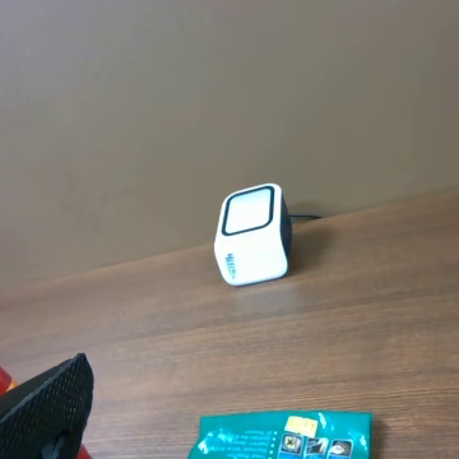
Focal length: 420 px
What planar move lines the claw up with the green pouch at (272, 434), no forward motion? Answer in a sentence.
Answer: To point right at the green pouch at (272, 434), I need to shift 1.4 centimetres left and 17.7 centimetres down.
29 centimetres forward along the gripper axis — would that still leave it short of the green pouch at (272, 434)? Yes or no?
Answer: No
